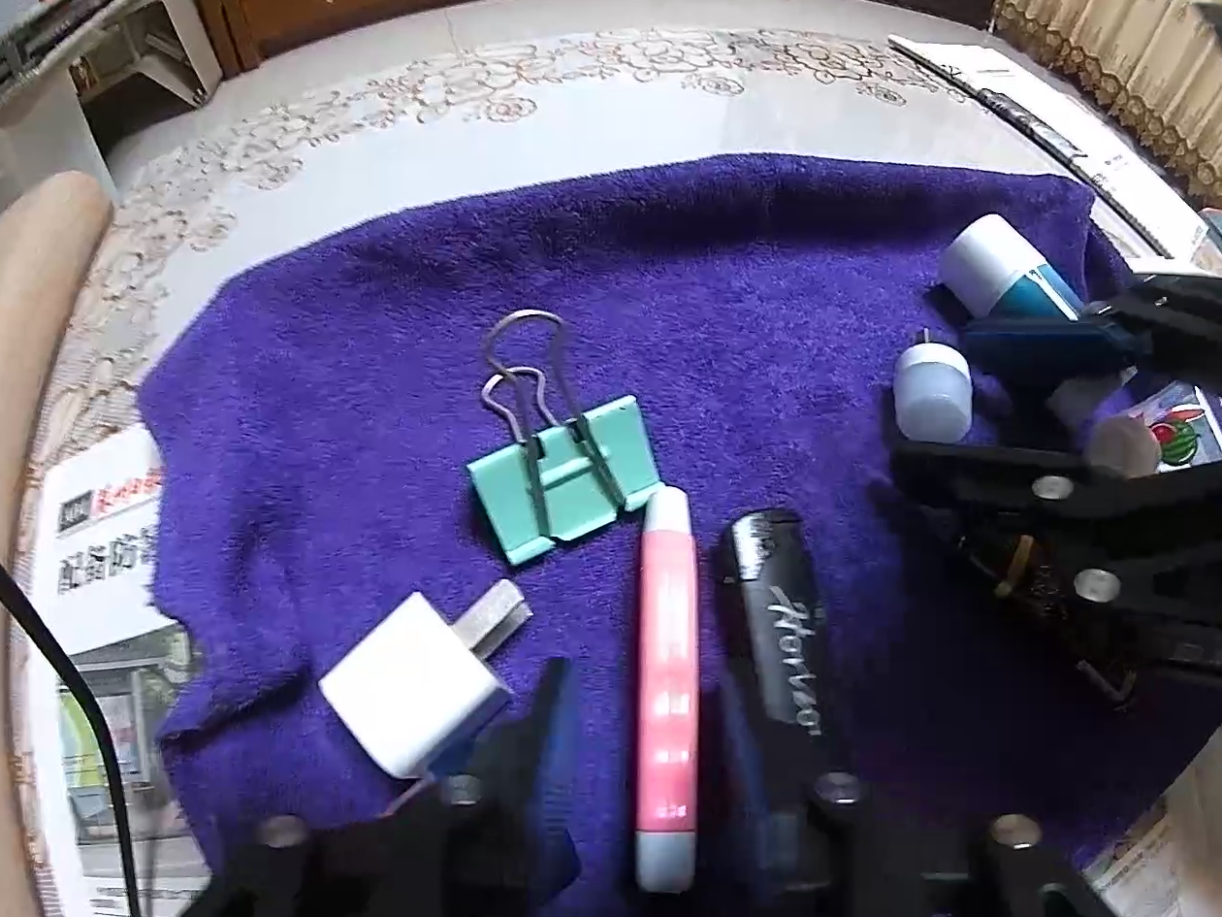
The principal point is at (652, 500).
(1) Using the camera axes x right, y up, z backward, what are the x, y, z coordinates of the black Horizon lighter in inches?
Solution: (1.1, -0.9, -4.9)
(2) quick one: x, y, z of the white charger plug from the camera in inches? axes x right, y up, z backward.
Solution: (-1.7, -1.2, -4.0)
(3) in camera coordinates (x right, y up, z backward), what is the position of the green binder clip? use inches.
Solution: (-0.7, 0.4, -5.3)
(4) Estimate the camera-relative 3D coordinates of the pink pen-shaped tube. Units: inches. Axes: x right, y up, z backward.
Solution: (0.2, -1.4, -4.6)
